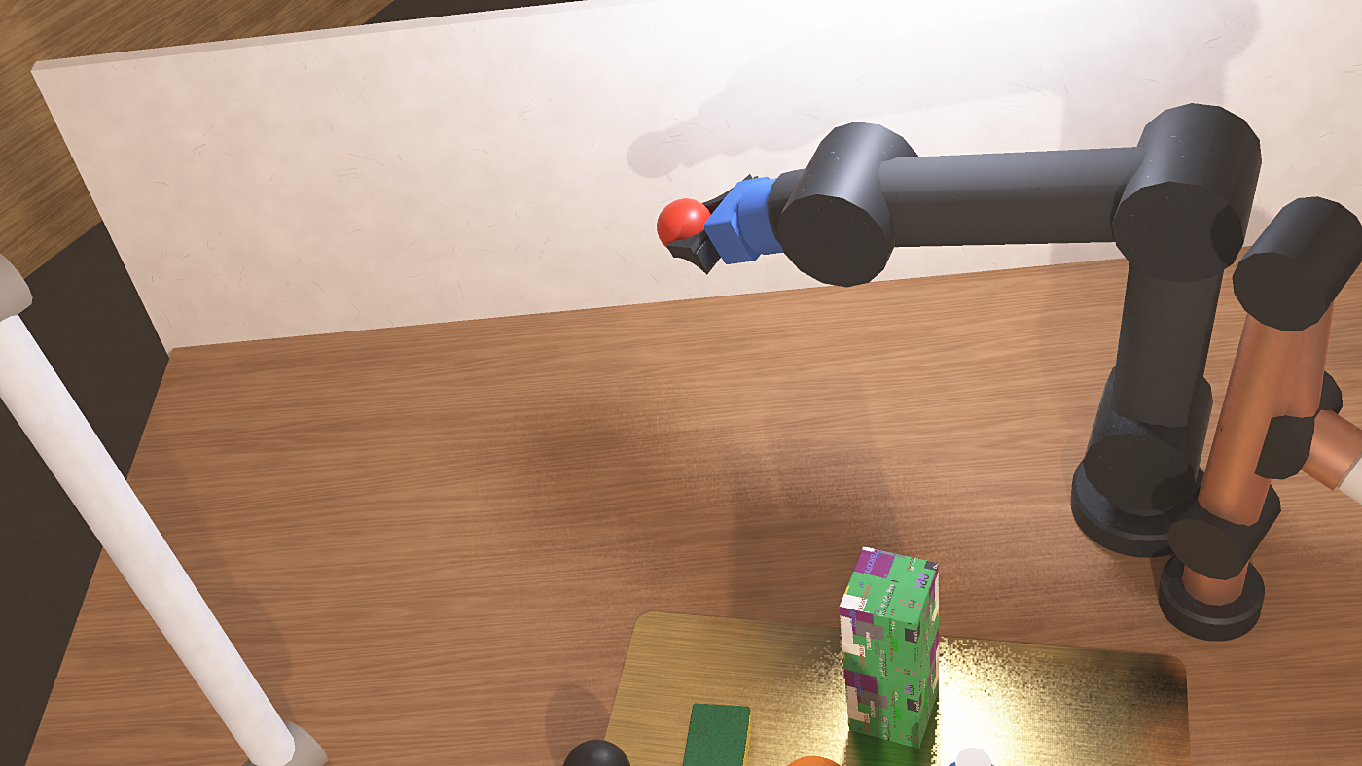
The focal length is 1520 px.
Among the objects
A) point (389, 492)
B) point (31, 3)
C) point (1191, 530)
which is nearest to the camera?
point (1191, 530)

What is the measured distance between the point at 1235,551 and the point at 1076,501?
23.0 cm

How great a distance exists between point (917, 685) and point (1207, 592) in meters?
0.323

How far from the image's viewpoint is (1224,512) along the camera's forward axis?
139.9 cm

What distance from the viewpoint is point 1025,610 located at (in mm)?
1556

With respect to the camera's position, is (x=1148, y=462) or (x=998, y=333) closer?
(x=1148, y=462)

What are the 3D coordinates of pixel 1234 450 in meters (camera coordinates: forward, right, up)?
(1.343, 0.490, -0.060)

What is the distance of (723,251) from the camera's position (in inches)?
60.50

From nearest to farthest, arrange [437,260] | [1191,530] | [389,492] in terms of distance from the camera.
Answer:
1. [1191,530]
2. [389,492]
3. [437,260]

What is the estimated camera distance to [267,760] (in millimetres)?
1354

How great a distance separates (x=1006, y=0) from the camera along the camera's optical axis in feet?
5.503

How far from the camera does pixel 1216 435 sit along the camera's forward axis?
4.476ft

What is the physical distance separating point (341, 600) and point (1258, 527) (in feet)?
3.136

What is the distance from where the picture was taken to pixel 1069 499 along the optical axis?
1656 millimetres

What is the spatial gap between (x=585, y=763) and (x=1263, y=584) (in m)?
0.690

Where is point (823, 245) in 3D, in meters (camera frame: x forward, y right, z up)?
(1.425, 0.134, 0.129)

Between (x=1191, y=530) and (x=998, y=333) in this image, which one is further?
(x=998, y=333)

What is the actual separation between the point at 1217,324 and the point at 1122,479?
0.392m

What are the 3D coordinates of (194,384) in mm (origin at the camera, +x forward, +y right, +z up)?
(1972, -633, -2)

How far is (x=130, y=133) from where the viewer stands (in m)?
1.795

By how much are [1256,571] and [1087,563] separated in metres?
0.167

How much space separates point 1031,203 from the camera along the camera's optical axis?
135.2 cm
